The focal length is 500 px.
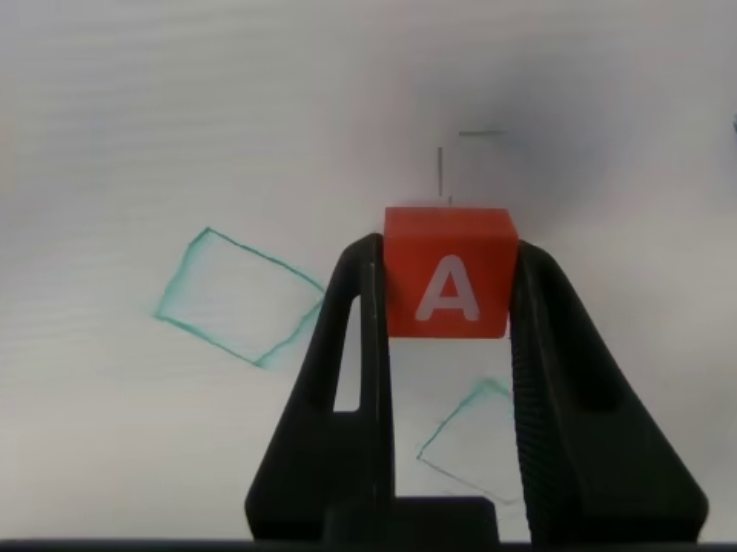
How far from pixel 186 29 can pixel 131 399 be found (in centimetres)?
12.8

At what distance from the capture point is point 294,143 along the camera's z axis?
0.14m

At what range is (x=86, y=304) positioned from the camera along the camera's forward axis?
16.4cm

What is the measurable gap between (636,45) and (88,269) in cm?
16.8

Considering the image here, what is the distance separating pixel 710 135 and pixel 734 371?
0.10 meters

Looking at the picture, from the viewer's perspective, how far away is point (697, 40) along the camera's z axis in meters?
0.12

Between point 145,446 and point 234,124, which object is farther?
point 145,446

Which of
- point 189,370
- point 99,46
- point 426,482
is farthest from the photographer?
point 426,482

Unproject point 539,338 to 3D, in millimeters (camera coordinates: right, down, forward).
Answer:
(31, 11, 88)

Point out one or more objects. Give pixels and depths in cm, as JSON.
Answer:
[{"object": "block", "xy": [447, 276], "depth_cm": 11.3}]

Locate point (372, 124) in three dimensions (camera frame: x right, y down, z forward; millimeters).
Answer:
(1, -40, 132)

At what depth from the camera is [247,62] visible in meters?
0.13

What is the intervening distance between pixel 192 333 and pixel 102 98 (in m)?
0.08

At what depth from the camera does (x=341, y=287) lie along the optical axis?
108mm

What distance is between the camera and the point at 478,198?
0.14 meters

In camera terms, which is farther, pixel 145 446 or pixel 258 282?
pixel 145 446

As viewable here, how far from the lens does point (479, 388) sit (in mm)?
179

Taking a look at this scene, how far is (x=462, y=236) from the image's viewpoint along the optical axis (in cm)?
10.8
